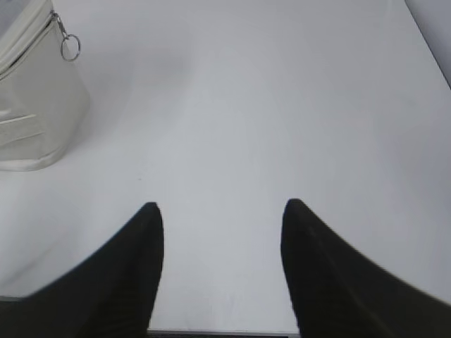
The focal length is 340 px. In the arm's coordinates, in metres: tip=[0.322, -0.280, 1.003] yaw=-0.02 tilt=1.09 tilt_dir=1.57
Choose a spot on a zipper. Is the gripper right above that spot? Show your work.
Zipper: at (48, 23)
Spot straight below the gripper: below the image
Error right in the image ≈ -0.170 m
Error up in the image ≈ 0.263 m
Image right, in the arm's axes = (cos(yaw), sin(yaw)) = (cos(-0.02), sin(-0.02)) = (1.000, -0.020)
Image up, in the arm's axes = (-sin(yaw), cos(yaw)) = (0.020, 1.000)
Move = error right × image right + error up × image up = -0.170 × (1.000, -0.020) + 0.263 × (0.020, 1.000) = (-0.165, 0.266) m
Target = tip + move = (0.322, -0.280) + (-0.165, 0.266) = (0.157, -0.014) m
Distance to move = √((-0.165)² + 0.266²) = 0.313 m
Lined up (within 0.02 m)? 0.313 ≥ 0.02, so no
